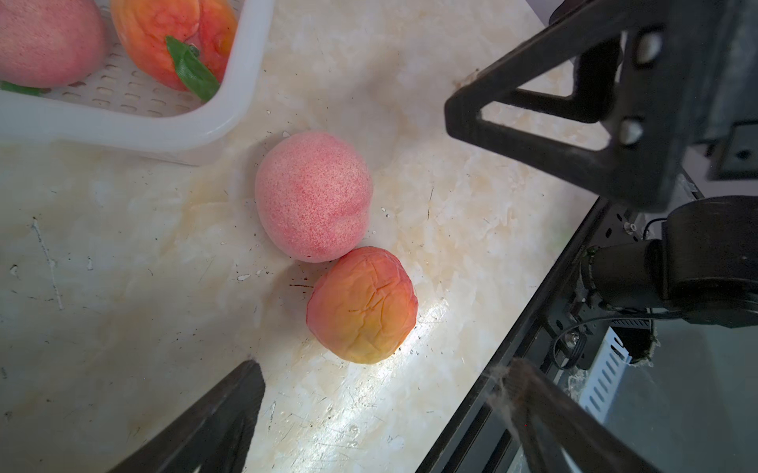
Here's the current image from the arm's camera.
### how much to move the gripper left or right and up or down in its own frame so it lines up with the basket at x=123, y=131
To line the gripper up with the basket at x=123, y=131 in its own frame, it should move 99 millimetres left and 73 millimetres up.

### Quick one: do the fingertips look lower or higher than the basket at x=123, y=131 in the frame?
The fingertips are lower in the frame.

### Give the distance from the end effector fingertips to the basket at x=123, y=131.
From the fingertips, the distance to the basket at x=123, y=131 comes to 131 millimetres.

